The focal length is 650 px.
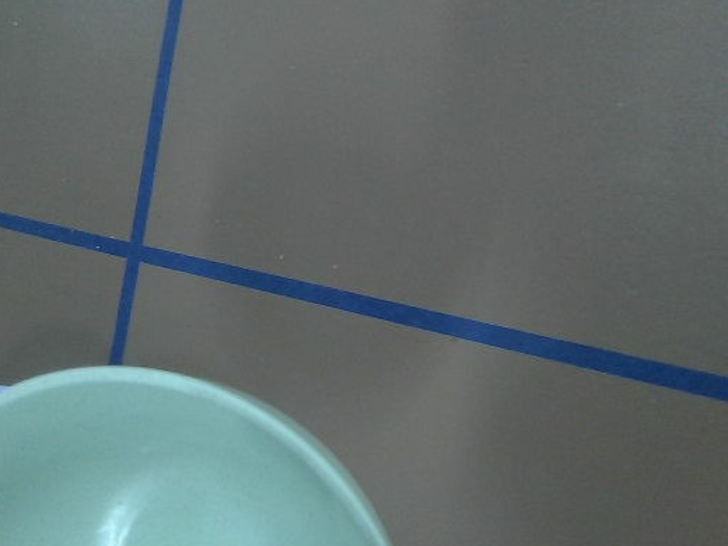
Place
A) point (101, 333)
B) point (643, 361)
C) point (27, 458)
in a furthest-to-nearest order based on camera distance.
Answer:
1. point (101, 333)
2. point (643, 361)
3. point (27, 458)

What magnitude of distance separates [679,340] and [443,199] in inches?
4.82

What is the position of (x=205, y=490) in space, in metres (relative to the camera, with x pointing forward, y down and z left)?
(0.187, 0.064, 0.047)

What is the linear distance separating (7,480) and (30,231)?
11.15 inches

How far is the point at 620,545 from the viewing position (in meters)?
0.278

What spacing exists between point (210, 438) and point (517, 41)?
23.1 cm

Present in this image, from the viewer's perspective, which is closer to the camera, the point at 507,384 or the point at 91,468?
the point at 91,468

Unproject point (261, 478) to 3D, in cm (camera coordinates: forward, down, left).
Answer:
(18.5, 5.9, 3.0)

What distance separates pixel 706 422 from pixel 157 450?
219 mm

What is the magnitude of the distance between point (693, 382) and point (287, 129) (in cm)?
23.1

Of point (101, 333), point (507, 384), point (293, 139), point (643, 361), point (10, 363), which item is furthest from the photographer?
point (10, 363)

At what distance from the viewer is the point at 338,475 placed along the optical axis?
0.573 feet

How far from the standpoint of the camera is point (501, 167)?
0.307m

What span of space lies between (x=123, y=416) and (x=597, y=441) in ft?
0.667

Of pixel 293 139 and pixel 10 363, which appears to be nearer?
pixel 293 139

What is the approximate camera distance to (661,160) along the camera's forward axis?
28.1 centimetres

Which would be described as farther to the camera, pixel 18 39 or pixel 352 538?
pixel 18 39

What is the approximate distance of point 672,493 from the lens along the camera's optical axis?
0.272m

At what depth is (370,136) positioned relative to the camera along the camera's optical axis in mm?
333

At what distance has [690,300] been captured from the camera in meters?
0.274

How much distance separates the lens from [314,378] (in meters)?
0.337

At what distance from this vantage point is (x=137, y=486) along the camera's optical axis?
0.187 metres

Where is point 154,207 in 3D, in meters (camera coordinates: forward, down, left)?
(0.381, -0.038, 0.124)
